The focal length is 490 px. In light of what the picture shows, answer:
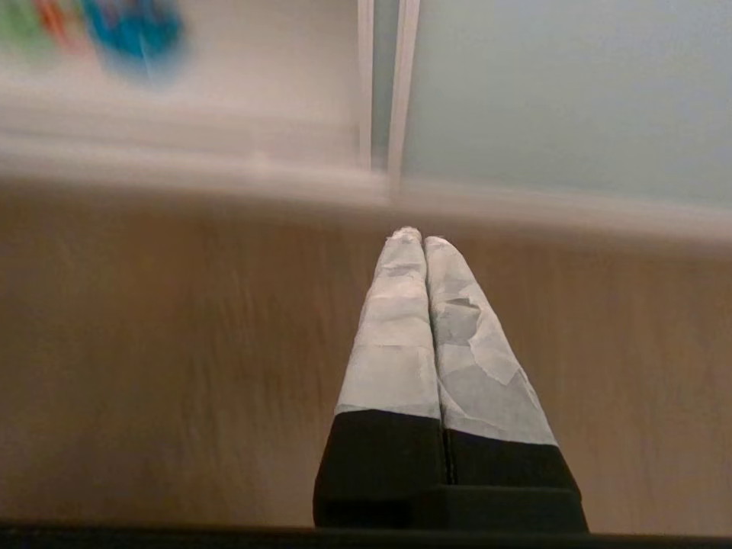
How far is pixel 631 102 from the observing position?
54.9 centimetres

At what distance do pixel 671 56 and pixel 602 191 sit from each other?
245mm

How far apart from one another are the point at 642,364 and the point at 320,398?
517mm

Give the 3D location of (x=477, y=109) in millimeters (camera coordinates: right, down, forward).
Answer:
(134, -197, 583)

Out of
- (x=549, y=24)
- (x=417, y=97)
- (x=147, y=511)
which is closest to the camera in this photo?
(x=549, y=24)

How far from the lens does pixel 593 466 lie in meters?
0.710

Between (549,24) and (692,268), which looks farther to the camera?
(692,268)

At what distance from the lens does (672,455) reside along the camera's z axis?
71.9 centimetres

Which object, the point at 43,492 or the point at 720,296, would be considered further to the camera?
the point at 720,296

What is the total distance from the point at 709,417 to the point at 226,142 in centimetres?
88.2

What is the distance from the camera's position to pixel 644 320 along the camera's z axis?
2.649 ft

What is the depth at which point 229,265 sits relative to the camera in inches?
31.59

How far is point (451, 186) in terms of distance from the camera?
2.410ft

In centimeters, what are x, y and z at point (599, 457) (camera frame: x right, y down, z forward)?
(34.7, 27.1, 71.5)

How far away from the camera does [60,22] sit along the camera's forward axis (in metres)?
0.812

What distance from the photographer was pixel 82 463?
0.680 metres

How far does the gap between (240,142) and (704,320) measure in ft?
2.730

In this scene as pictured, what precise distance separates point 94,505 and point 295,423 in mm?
284

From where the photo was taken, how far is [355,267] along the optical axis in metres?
0.809

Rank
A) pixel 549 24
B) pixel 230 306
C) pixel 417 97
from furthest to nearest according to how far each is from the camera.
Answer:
1. pixel 230 306
2. pixel 417 97
3. pixel 549 24

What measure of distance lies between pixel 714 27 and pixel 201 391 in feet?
2.476

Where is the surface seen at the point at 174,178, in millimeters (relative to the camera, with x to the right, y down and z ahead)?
(-306, -155, 791)
